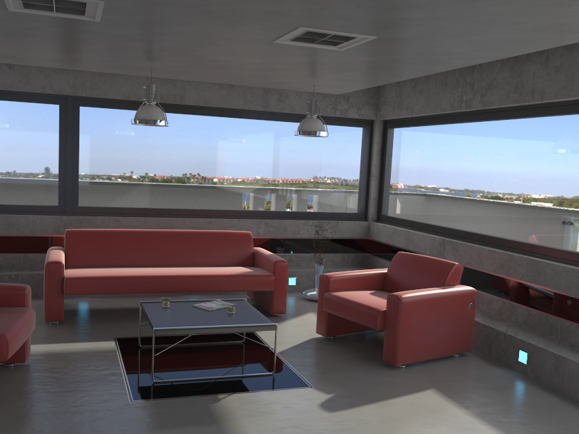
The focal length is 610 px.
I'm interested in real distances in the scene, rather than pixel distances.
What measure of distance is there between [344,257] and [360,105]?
222 cm

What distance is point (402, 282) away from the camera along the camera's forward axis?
247 inches

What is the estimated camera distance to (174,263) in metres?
7.22

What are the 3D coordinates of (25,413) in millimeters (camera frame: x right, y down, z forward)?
(-1770, 1318, 4029)

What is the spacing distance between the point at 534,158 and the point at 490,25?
2820mm

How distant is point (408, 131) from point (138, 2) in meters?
5.50

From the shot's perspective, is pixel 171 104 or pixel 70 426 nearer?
pixel 70 426

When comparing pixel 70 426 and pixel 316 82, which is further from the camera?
pixel 316 82

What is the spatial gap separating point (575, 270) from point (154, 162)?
17.0ft

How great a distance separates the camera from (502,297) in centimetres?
630

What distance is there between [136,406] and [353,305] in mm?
2236

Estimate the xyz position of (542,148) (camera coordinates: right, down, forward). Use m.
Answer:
(2.50, -0.67, 6.09)

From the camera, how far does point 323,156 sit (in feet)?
29.1

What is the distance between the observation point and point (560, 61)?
5665 millimetres

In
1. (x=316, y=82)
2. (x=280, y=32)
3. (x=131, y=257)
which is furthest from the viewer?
(x=131, y=257)

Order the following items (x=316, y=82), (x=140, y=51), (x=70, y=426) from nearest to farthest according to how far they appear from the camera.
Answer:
(x=70, y=426), (x=140, y=51), (x=316, y=82)

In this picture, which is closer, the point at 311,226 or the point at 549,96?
the point at 549,96

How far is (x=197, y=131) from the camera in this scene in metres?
8.22

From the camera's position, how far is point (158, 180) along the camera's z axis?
811cm

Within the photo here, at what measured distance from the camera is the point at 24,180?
7544 millimetres

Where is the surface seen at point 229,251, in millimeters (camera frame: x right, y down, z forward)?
(-740, 419, 7479)

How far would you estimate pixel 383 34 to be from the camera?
162 inches

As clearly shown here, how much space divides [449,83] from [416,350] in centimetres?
340
